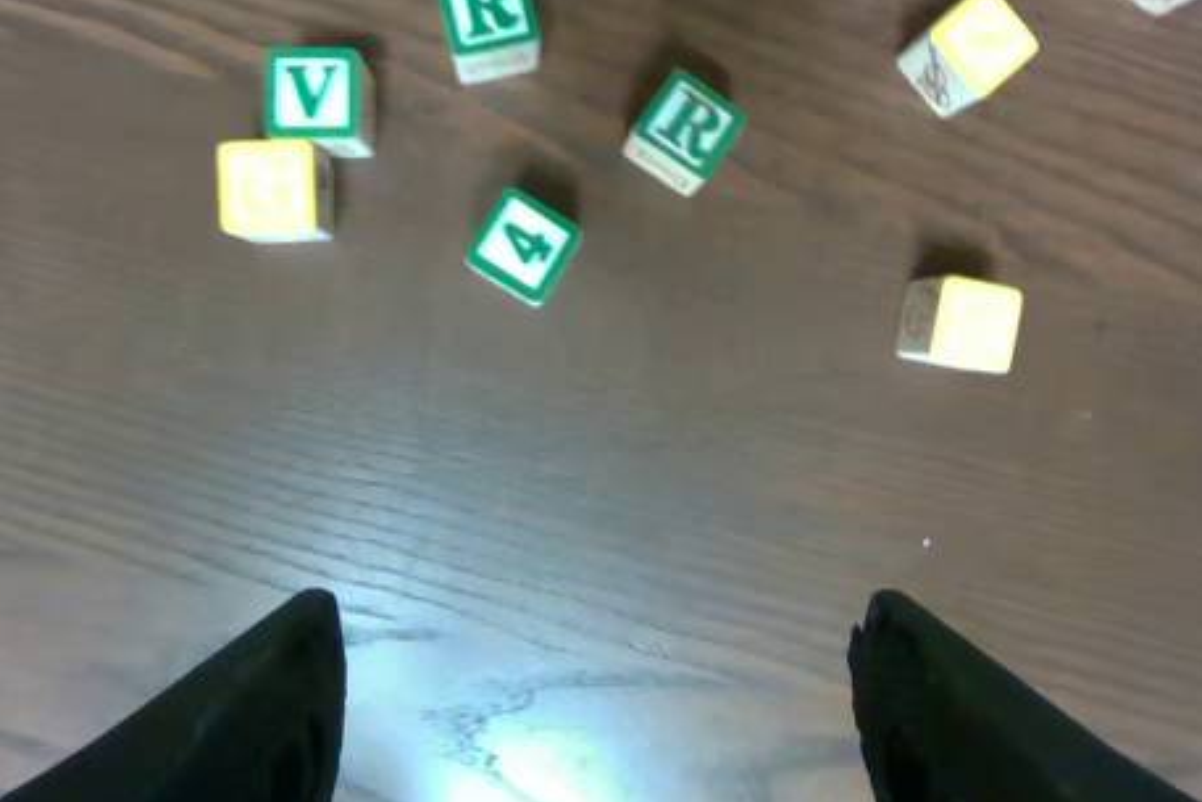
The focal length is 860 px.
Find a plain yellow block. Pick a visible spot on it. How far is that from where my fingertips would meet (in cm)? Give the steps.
Where the fingertips would meet: at (584, 640), depth ≈ 9.5 cm
Plain yellow block: at (963, 311), depth ≈ 29.9 cm
Forward = object depth - fingertip depth = 29.9 - 9.5 = 20.4 cm
Right of the fingertips ≈ 13.1 cm
Down from the fingertips ≈ -4.3 cm
Total distance = √(forward² + right² + down²) = √(20.4² + 13.1² + (-4.3)²) = 24.6 cm
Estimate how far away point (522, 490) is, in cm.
31.7
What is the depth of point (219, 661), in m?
0.075
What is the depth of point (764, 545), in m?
0.324
